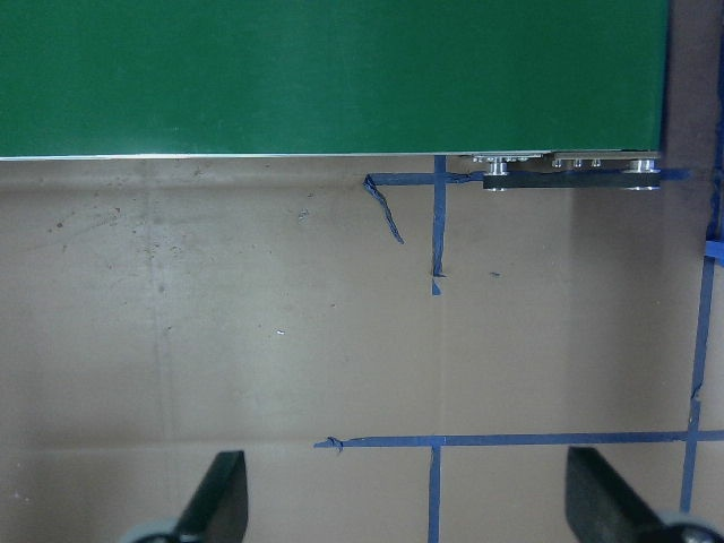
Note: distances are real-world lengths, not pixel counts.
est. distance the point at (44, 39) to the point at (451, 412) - 0.438 meters.
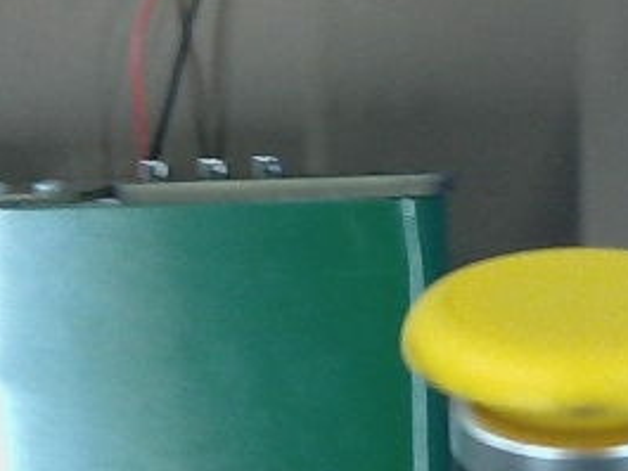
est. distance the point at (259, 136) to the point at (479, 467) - 0.236 meters.
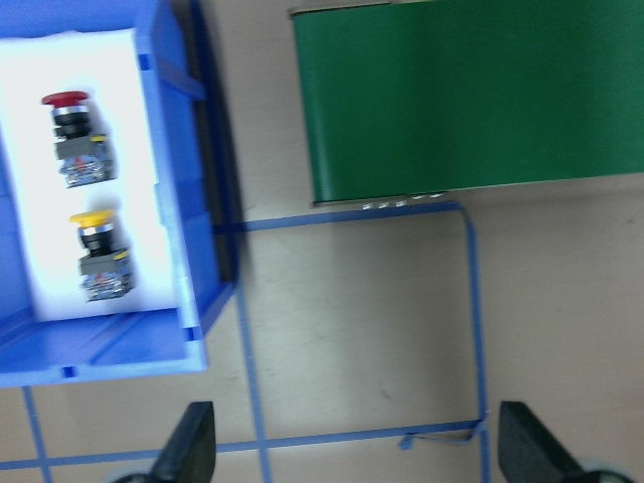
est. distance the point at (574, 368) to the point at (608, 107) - 0.271 meters.
